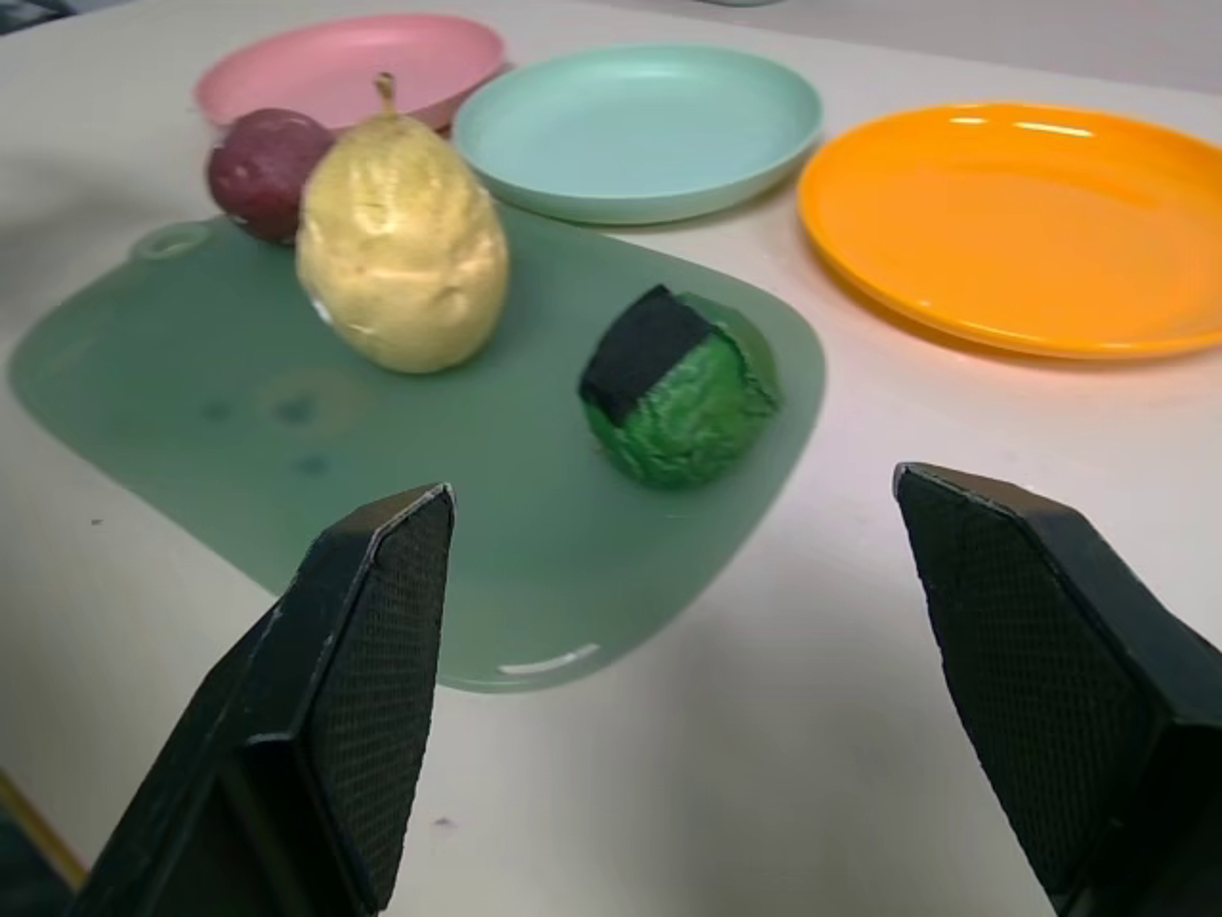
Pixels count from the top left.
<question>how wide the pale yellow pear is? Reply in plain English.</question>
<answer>3.0 inches or so.</answer>
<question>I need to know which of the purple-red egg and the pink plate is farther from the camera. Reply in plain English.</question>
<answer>Farther: the pink plate</answer>
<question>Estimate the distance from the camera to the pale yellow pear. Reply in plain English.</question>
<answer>The camera is 9.1 inches from the pale yellow pear.</answer>
